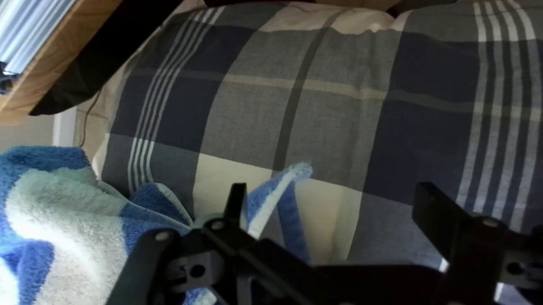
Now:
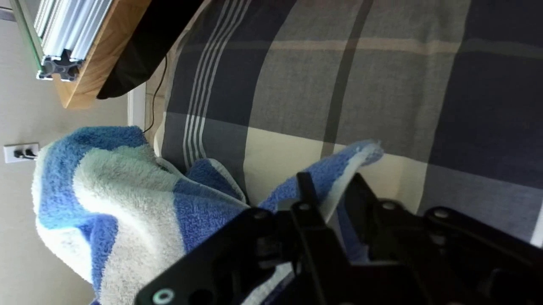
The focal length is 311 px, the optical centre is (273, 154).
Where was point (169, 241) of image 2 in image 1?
[115, 268]
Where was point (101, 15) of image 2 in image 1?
[47, 31]
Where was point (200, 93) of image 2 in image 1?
[150, 117]
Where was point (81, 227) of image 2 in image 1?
[6, 256]
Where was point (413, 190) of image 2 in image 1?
[350, 216]
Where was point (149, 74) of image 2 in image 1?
[91, 94]
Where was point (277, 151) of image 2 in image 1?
[228, 177]
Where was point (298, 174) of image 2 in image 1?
moved
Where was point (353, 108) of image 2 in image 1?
[299, 141]
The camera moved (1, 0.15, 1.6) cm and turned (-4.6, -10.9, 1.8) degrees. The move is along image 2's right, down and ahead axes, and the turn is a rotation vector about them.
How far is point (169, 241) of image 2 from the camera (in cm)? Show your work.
In image 1: (115, 268)
Lens distortion: small
With the camera's turn undone = (115, 268) rotated by (4.6, 10.9, -1.8) degrees = (189, 237)
Parallax in x = 189 − 169 = 20 px
Pixels from centre = 189 − 273 = -84 px
Depth = (focal length × move right − pixels from centre × move ahead) / parallax = (311 × 1 − (-84) × 1.6) / 20 = (311 − (-134.4)) / 20 = 445.4 / 20 = 22.3 cm
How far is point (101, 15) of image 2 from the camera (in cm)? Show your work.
In image 1: (47, 31)
Lens distortion: small
With the camera's turn undone = (47, 31) rotated by (4.6, 10.9, -1.8) degrees = (118, 22)
Parallax in x = 118 − 101 = 17 px
Pixels from centre = 118 − 273 = -155 px
Depth = (focal length × move right − pixels from centre × move ahead) / parallax = (311 × 1 − (-155) × 1.6) / 17 = (311 − (-248)) / 17 = 559 / 17 = 32.9 cm
